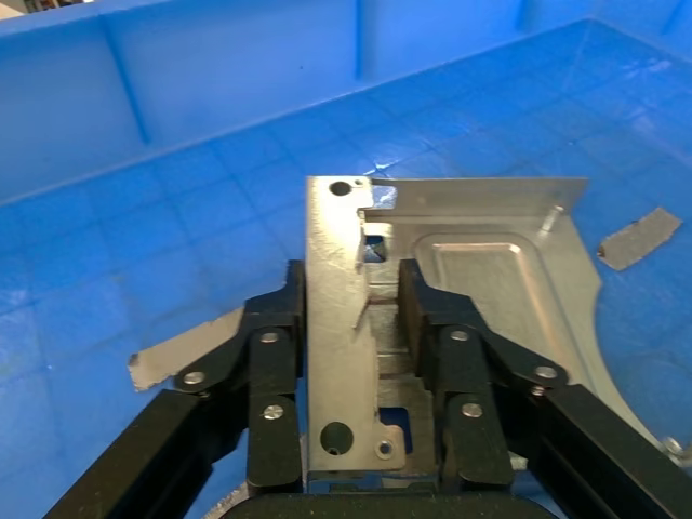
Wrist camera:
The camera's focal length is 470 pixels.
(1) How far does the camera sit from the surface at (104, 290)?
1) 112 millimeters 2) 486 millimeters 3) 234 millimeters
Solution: 3)
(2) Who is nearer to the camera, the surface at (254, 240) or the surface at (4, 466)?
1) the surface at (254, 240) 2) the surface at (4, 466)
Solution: 2)
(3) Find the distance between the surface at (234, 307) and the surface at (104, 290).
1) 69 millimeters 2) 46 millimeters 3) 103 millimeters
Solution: 1)
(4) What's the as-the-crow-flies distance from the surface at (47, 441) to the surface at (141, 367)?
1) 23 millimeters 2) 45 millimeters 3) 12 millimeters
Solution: 2)
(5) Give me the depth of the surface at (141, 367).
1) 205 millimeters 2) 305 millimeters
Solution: 1)
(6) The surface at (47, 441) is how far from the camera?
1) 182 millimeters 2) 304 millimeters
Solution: 1)
